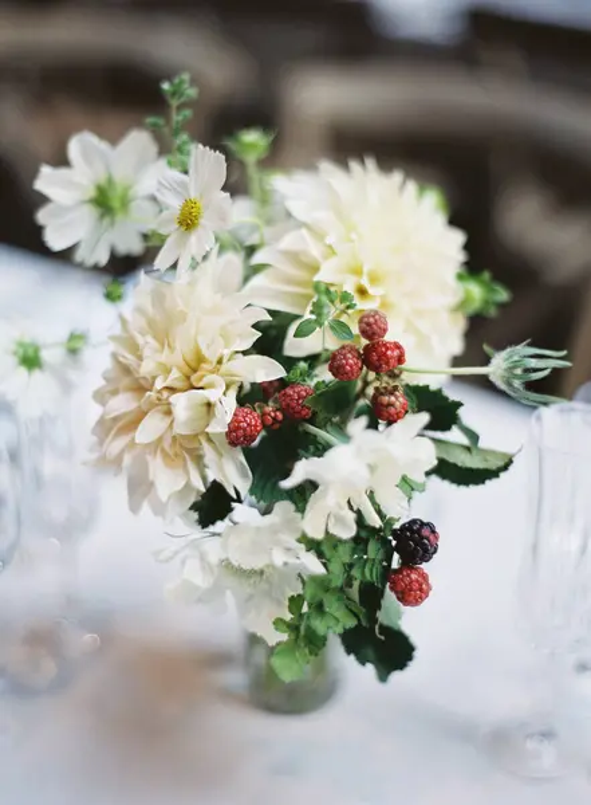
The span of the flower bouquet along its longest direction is 0.28 m.
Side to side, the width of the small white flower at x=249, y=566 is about 0.06 m.
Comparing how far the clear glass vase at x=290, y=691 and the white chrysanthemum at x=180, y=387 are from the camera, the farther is the clear glass vase.
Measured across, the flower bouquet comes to 0.19 m.
